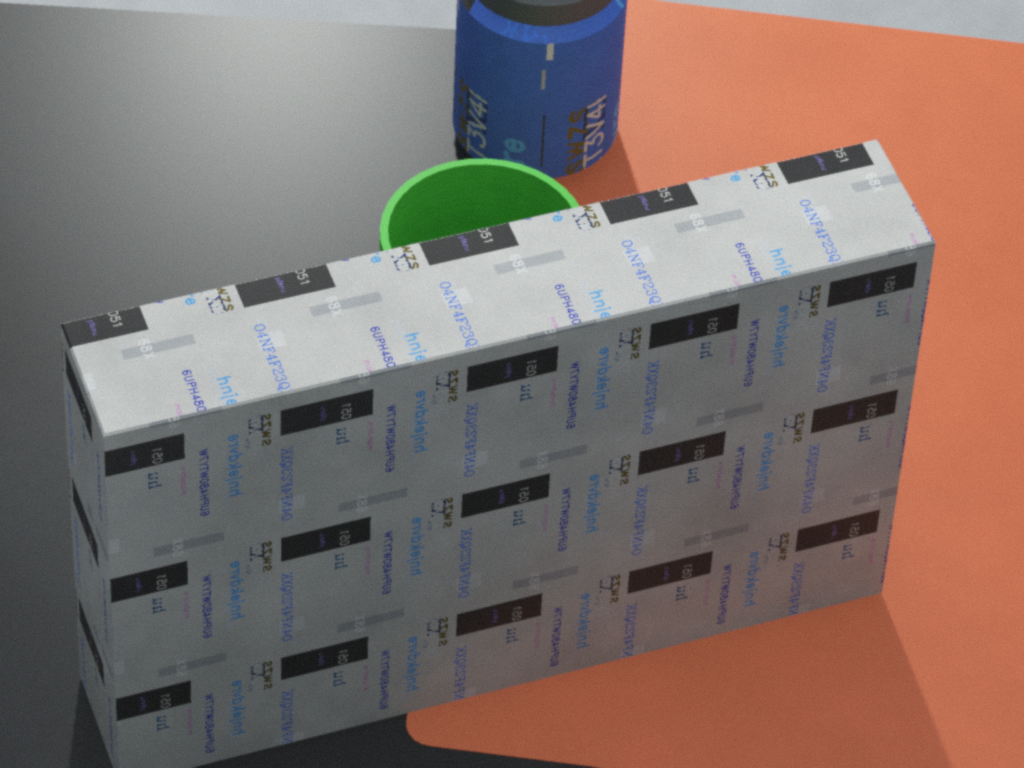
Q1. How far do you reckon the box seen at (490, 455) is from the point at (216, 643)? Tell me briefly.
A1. The distance is about 12 cm.

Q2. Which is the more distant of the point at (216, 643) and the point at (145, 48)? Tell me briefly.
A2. The farther one is the point at (145, 48).

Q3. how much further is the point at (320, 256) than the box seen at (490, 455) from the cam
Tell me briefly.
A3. The point at (320, 256) sits 25 cm further back.

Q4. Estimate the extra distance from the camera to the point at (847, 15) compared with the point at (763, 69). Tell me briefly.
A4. Around 91 cm deeper.

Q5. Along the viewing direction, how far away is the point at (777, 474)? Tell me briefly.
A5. The point at (777, 474) sits about 164 cm away.

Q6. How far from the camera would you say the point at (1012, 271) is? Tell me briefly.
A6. Its depth is about 183 cm.

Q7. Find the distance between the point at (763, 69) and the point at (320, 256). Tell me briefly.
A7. roughly 22 cm

